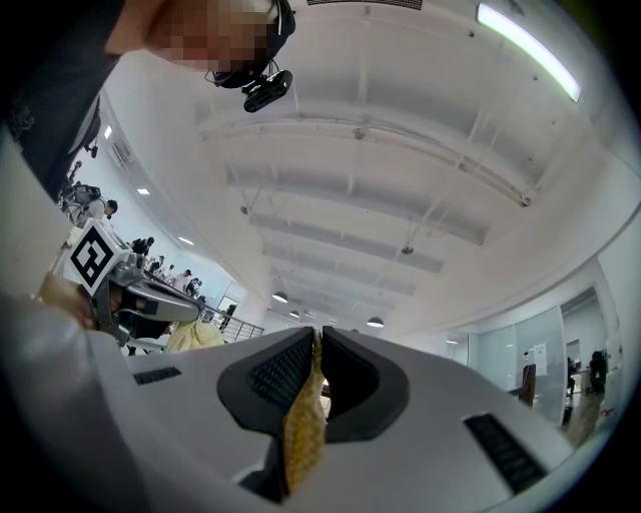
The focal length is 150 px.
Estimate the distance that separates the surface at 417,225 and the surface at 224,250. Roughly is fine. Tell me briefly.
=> Roughly 17 feet in a straight line.
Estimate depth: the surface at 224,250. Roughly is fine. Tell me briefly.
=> I'd estimate 14 feet.
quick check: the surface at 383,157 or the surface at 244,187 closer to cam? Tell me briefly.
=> That would be the surface at 383,157.
